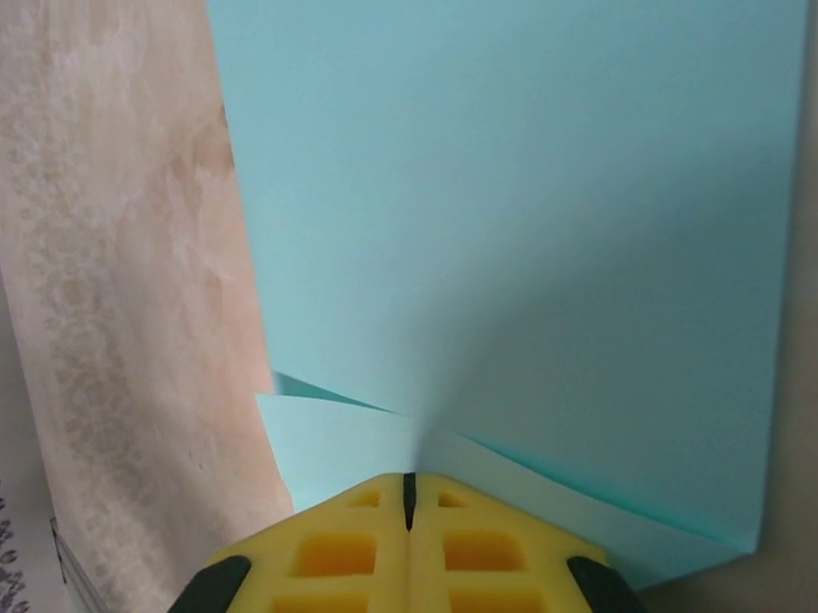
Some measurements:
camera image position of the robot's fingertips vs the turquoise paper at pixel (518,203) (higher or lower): lower
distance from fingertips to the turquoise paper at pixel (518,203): 5.7 cm
